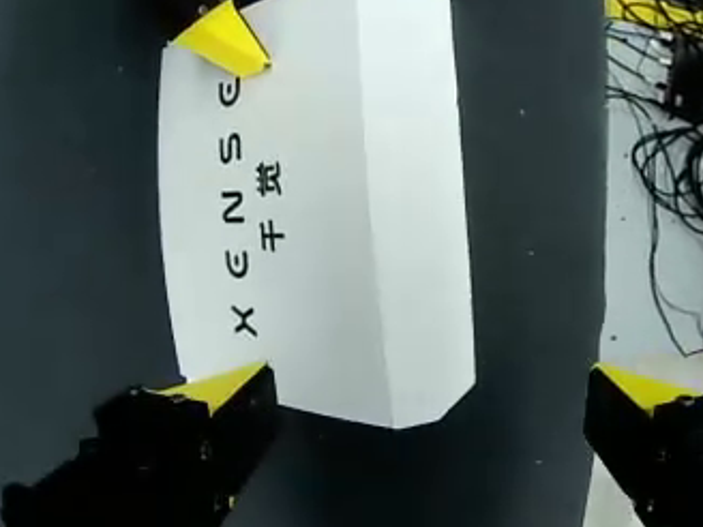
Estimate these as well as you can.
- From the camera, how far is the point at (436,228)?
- 19.8 centimeters
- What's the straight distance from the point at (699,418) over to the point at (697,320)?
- 111.8 centimeters
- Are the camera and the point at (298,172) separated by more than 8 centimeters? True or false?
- true
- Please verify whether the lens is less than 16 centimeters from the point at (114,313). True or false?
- false
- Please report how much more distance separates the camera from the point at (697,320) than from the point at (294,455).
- 57.1 centimeters
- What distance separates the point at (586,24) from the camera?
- 23.1 centimeters
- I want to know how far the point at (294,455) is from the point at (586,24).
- 34.7 centimeters
